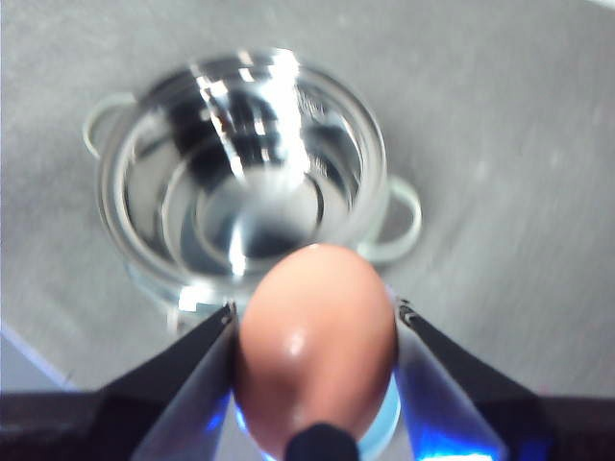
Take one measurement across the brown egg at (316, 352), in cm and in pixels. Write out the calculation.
True size ≈ 4.2 cm
Edge pixels: (239, 347), (394, 357)
Size in pixels = √((394 - 239)² + (357 - 347)²) = 155 px
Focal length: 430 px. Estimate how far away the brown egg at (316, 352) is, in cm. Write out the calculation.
Distance = focal length × true size / size in pixels = 430 × 4.2 / 155 = 11.7 cm
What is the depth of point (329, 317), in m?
0.11
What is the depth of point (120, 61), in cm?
58.1
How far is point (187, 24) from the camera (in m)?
0.61
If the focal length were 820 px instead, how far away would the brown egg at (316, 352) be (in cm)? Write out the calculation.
Distance = focal length × true size / size in pixels = 820 × 4.2 / 155 = 22.2 cm
